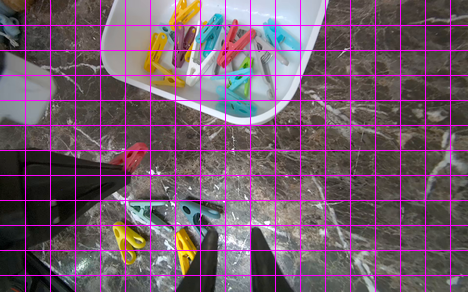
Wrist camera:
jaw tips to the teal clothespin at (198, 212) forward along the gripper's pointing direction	8.6cm.
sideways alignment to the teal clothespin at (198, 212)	Left: 4.5cm.
